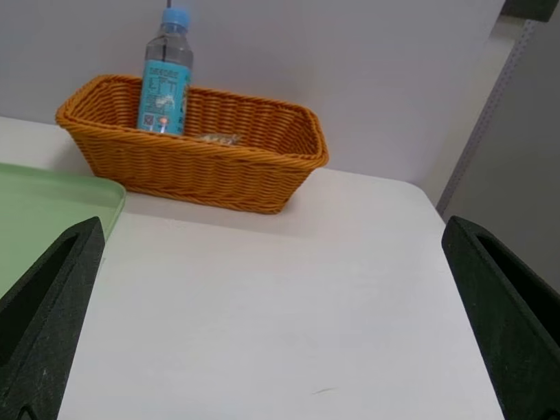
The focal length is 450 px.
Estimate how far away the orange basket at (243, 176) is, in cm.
44.7
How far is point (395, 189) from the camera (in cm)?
63.3
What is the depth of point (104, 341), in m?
0.330
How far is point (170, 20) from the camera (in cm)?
53.5
